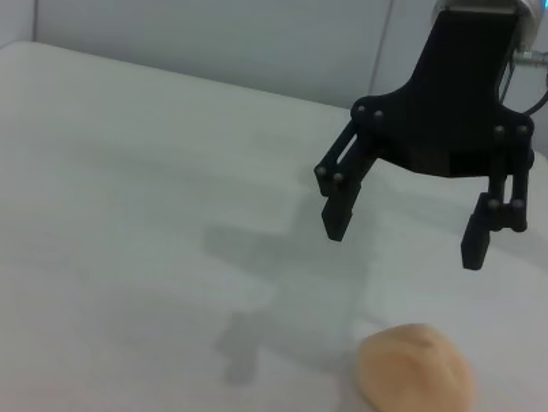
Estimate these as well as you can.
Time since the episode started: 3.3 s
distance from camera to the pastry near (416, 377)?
Somewhere near 44.0 cm.
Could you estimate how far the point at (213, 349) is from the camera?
47.1 cm.
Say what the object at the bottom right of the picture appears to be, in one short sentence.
It is a rounded, tan item that looks like a bun or piece of bread.
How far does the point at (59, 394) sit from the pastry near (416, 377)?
It comes to 18.2 cm.
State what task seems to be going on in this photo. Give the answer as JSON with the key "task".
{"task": "possibly reaching for the rounded tan item on the white surface"}
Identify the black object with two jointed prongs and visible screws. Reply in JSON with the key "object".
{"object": "robot gripper"}
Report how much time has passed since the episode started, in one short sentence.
3.3 seconds have passed since the episode started.
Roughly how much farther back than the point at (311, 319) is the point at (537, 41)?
Something like 33.8 cm.
